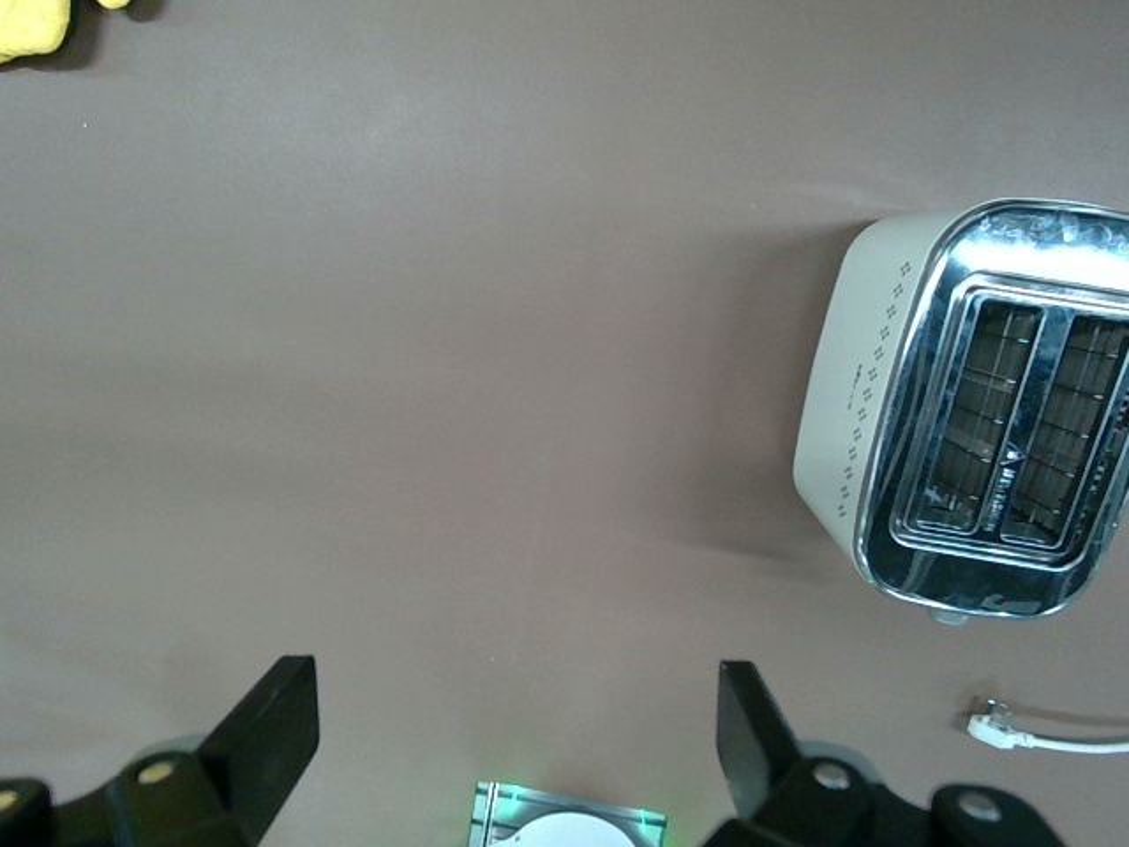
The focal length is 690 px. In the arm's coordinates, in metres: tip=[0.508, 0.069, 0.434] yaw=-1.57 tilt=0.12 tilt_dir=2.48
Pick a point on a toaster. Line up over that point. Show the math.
Toaster: pixel (958, 463)
Spot straight below the gripper: (589, 388)
Offset right in the image: about 0.237 m
Offset up in the image: about -0.022 m
Image right, in the arm's axes = (cos(yaw), sin(yaw)) = (cos(-1.57), sin(-1.57)) = (0.001, -1.000)
Image up, in the arm's axes = (-sin(yaw), cos(yaw)) = (1.000, 0.001)
Move = offset right * image right + offset up * image up = 0.237 * (0.001, -1.000) + (-0.022) * (1.000, 0.001) = (-0.022, -0.237) m
Goal = tip + move = (0.508, 0.069) + (-0.022, -0.237) = (0.486, -0.168) m
Length of the move = sqrt((-0.022)^2 + (-0.237)^2) = 0.238 m
Lined up before moving (within 0.02 m)? 0.238 >= 0.02, so no
